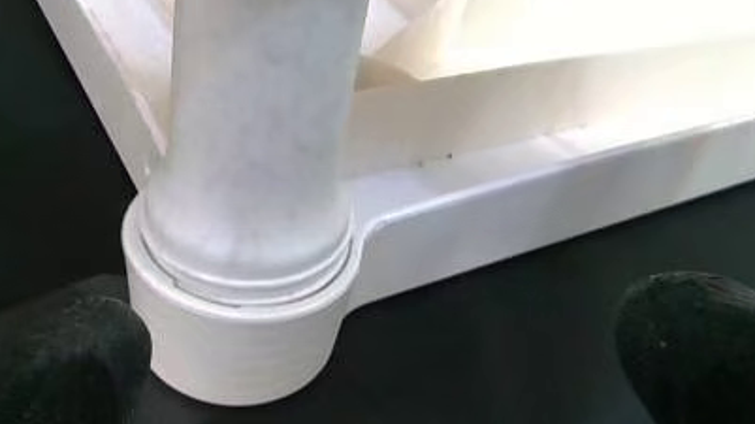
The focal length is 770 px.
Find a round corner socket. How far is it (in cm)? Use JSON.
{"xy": [224, 355], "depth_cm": 17.8}
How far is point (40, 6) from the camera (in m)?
0.302
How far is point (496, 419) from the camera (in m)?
0.206
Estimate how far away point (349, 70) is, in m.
0.151
